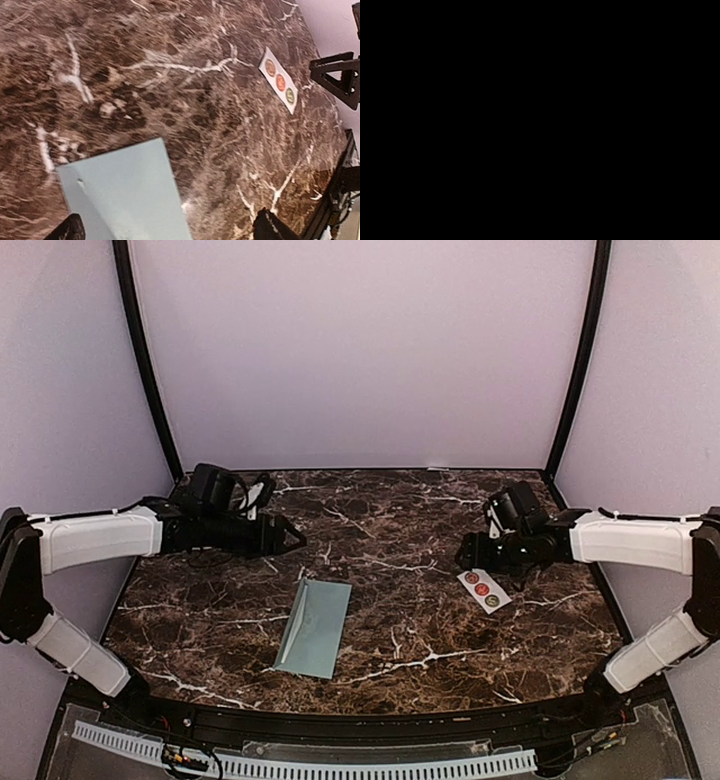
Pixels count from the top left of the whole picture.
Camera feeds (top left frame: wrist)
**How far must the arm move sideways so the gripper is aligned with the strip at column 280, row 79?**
right: 8.0 inches

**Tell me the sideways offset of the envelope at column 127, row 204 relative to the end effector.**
left: 1.4 inches

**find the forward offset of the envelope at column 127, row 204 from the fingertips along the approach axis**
3.7 inches

